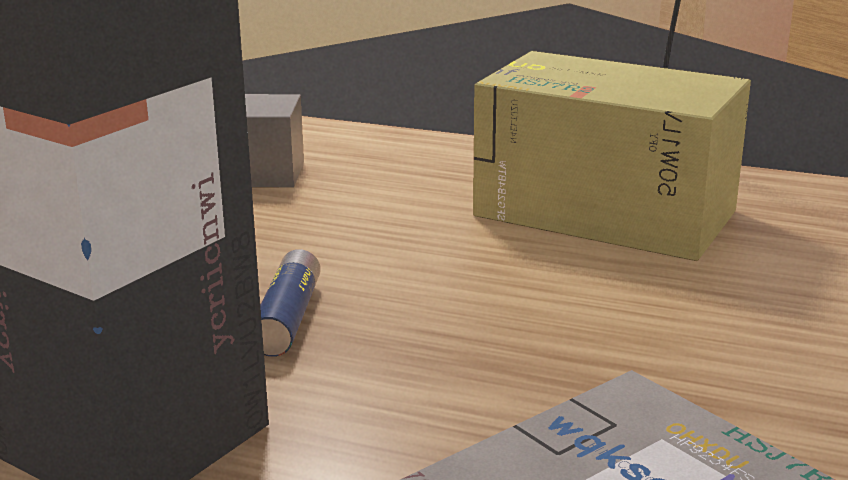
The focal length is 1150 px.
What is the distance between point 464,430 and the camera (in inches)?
16.35

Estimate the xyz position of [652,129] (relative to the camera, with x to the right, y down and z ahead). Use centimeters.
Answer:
(10.5, -5.1, 52.9)

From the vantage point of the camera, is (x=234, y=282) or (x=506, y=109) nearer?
(x=234, y=282)

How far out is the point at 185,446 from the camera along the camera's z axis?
38.2 cm

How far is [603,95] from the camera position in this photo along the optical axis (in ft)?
1.789

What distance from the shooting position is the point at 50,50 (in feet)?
1.000

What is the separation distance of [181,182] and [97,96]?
0.145 ft

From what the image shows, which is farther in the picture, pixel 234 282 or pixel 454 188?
pixel 454 188

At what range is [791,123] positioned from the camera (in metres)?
0.729

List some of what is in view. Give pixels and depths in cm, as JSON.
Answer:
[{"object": "box", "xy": [610, 151], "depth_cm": 54.3}]

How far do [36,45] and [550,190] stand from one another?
0.309 metres

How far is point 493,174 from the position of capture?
0.579 metres

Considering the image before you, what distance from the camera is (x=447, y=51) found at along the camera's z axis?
89.3 centimetres

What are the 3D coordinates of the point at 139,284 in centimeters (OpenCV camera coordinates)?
(-8.6, 1.3, 34.7)

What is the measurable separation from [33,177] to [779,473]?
9.51 inches

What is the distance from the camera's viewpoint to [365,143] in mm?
699

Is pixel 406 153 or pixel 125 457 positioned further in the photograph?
pixel 406 153

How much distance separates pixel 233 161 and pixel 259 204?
243 mm
